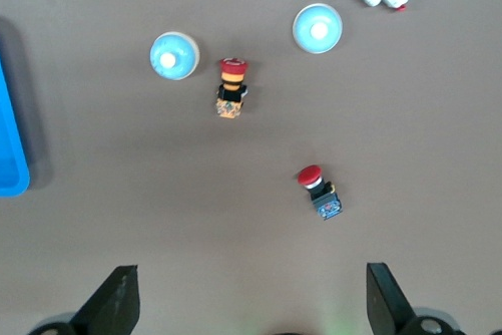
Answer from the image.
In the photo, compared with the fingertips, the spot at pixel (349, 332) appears lower.
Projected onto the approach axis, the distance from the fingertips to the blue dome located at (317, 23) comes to 33.5 cm.
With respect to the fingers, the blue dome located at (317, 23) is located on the right.
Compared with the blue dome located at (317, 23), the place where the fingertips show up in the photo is lower.
